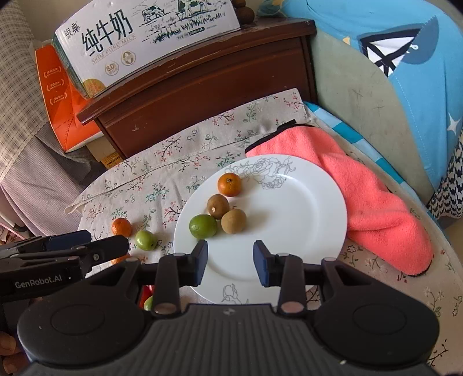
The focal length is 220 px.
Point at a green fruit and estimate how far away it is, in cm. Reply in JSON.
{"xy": [203, 225], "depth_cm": 24.2}
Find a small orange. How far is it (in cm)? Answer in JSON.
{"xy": [229, 184], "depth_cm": 26.8}
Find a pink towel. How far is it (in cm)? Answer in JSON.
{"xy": [381, 225], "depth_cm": 16.9}
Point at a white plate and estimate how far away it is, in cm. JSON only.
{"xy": [293, 205], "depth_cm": 24.1}
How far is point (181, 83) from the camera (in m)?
0.349
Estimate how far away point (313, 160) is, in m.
0.256
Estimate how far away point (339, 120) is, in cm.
34.1
